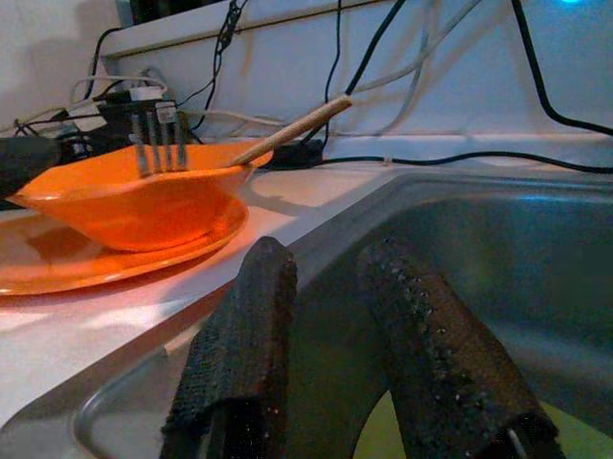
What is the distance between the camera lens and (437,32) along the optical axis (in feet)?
1.39

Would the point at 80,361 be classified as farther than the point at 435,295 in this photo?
Yes

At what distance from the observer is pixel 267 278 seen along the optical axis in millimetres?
81

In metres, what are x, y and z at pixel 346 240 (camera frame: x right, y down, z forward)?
(0.030, 0.012, 0.294)

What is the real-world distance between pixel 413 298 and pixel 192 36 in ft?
2.15

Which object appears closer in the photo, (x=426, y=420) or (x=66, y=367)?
(x=426, y=420)

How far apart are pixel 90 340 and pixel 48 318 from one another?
42 mm

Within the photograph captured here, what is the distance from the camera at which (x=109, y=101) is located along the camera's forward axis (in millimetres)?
639

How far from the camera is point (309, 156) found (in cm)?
53.1

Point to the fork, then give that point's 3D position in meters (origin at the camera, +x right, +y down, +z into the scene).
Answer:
[145, 160], at (-0.147, -0.059, 0.351)

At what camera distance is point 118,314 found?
0.21 meters

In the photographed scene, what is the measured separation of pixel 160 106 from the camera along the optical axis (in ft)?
2.08

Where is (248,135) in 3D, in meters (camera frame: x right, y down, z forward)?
(-0.094, -0.145, 0.625)

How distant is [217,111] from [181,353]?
533mm

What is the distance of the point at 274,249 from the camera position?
0.10 meters

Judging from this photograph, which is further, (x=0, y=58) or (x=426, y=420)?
(x=0, y=58)

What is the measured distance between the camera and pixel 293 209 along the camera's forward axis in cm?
36.9

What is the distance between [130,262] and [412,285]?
0.22 meters
